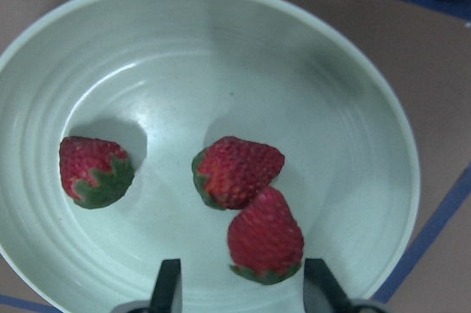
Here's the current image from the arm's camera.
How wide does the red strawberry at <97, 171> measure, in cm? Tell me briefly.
Looks like 3.1 centimeters.
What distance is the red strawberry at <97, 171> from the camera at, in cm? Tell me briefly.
Estimated at 16.6 centimeters.
